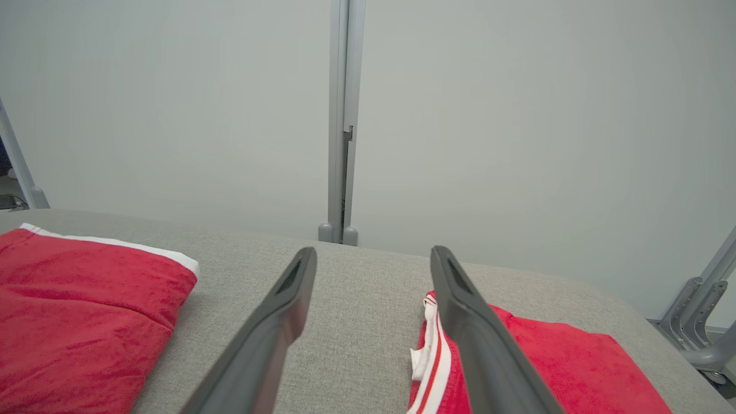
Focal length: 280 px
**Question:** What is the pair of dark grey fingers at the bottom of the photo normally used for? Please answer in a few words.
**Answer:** Gripping and picking up objects

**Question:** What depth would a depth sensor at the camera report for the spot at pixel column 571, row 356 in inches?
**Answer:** 9.5 inches

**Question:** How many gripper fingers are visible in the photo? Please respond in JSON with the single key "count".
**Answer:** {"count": 2}

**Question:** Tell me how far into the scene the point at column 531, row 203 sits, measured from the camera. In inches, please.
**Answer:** 30.1 inches

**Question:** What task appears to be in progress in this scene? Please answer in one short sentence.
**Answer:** A gripper appears to be handling or folding cloth items on a flat surface.

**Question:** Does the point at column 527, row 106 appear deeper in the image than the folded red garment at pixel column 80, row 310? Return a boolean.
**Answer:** True

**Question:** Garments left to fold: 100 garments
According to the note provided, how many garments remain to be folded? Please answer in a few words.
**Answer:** 100 garments

